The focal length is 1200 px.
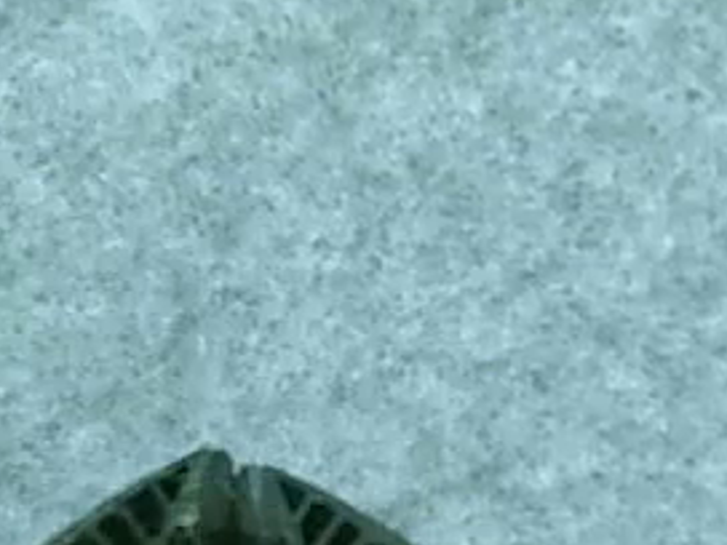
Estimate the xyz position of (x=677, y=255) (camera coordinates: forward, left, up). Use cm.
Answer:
(13.7, -3.6, 0.2)

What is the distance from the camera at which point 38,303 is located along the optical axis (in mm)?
148

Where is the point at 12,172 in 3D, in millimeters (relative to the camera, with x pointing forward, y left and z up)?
(152, 45, 13)

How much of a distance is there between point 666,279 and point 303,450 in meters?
0.046

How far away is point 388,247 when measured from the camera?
0.471 ft

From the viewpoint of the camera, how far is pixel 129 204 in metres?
0.149

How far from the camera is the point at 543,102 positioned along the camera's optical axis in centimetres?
14.4

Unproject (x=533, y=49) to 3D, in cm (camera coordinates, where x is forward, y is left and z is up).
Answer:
(14.5, -2.0, 2.7)

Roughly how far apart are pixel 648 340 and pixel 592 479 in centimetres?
1.7

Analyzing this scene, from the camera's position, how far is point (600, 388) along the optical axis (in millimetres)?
136

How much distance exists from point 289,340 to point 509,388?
0.087ft

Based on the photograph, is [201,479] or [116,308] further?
[116,308]

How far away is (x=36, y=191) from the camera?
0.496 ft

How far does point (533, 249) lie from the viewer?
14.1cm

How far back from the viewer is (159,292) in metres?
0.146

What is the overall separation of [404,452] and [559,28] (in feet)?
0.177

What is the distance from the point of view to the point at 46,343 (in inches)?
5.81

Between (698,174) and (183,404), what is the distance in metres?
0.066

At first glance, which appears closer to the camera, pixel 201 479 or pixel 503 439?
pixel 201 479
